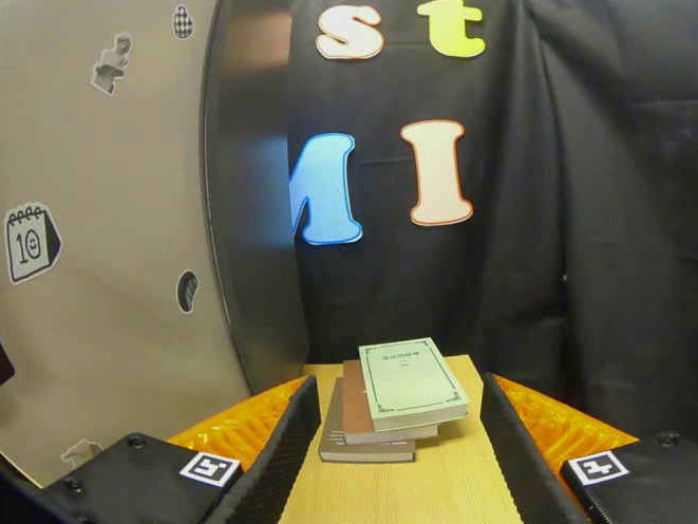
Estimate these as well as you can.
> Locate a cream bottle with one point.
I can't find the cream bottle in this picture.
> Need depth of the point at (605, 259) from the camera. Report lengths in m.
0.603 meters.
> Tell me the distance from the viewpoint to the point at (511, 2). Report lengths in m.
It's 0.642 meters away.
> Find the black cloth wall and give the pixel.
(674, 224)
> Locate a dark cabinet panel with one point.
(256, 192)
